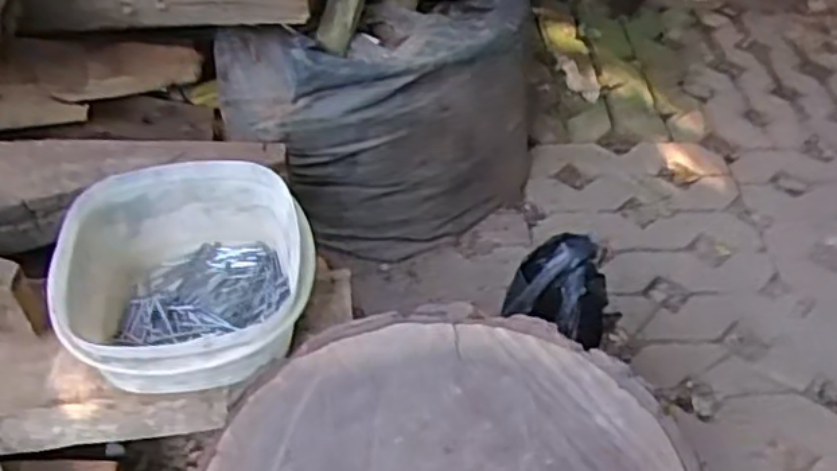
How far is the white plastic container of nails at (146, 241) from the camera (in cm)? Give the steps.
Edge pixels: (48, 276), (314, 276)
Actual size: about 18.7 cm
Apparent size = 314 - 48 = 266 px
Focal length: about 830 px
Depth = focal length * actual size / apparent size = 830 * 18.7 / 266 = 58.3 cm
